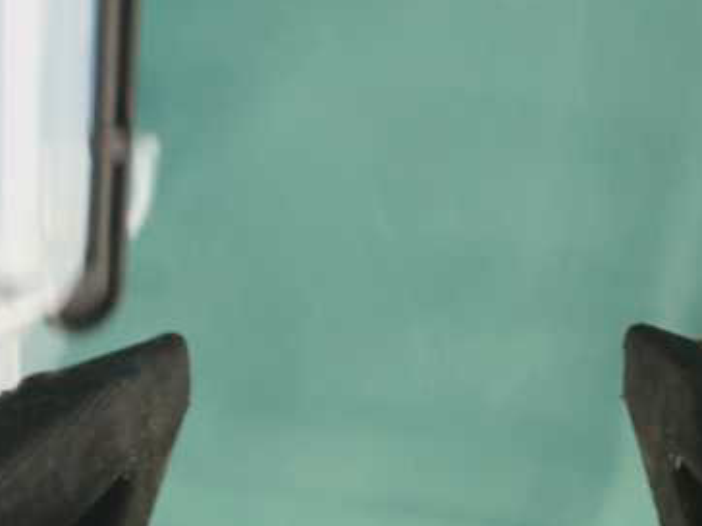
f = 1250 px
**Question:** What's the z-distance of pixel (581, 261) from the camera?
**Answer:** 404mm

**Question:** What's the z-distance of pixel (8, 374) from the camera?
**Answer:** 244mm

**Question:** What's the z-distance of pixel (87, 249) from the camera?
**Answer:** 296mm

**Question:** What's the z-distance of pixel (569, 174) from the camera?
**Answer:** 393mm

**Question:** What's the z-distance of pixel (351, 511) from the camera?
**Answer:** 446mm

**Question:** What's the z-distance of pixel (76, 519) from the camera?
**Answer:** 119mm

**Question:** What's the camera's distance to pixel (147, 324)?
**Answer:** 424mm

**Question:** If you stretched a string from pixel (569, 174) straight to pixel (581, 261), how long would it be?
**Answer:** 30mm

